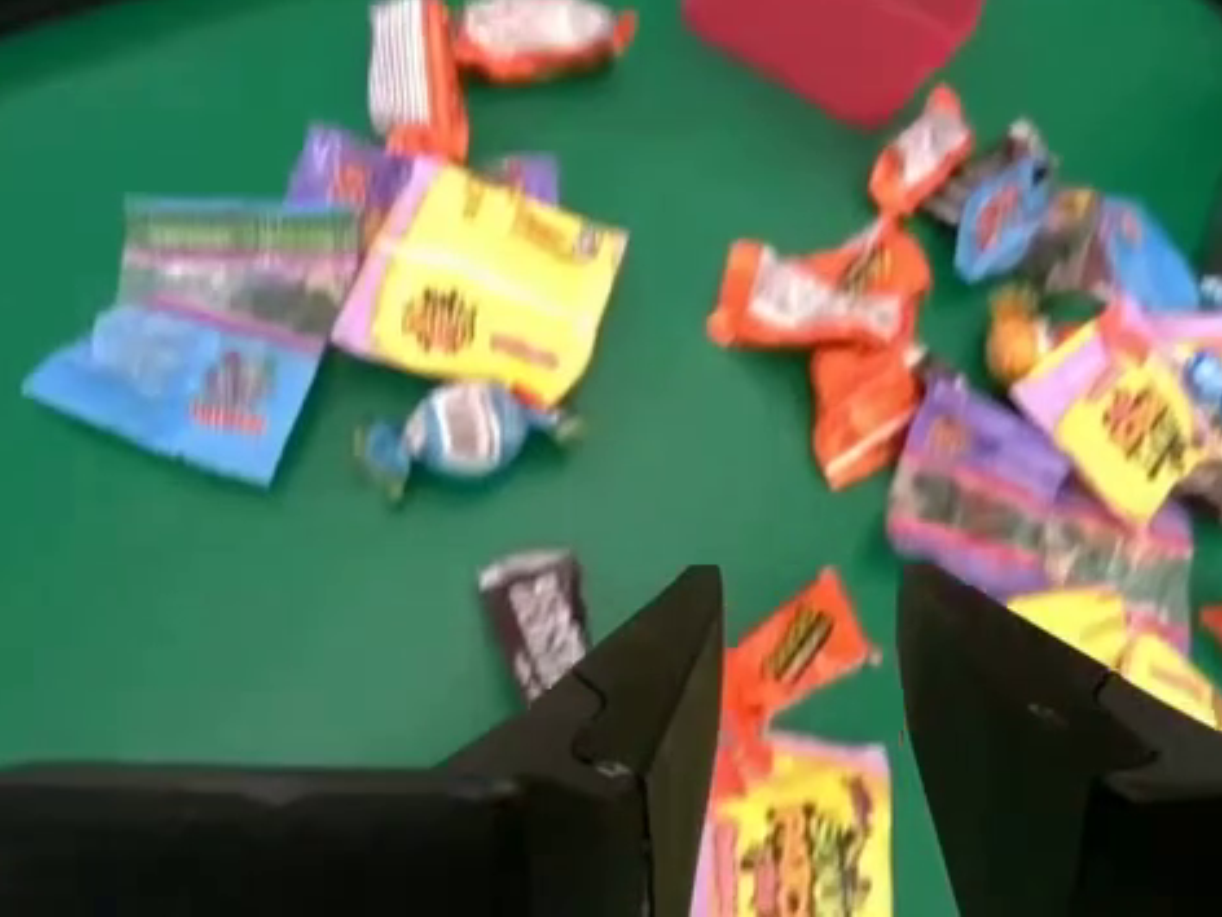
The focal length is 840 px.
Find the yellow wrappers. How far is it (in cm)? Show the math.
Position in the image: (482, 294)
Opposite edges: (372, 245), (596, 334)
Span in pixels = sqrt((596 - 372)^2 + (334 - 245)^2) = 241 px
Physical span ≈ 7.9 cm
Depth = focal length * physical span / span in pixels = 840 * 7.9 / 241 = 27.5 cm
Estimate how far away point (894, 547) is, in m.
0.317
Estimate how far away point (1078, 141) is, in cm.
45.3
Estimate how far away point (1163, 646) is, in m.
0.329
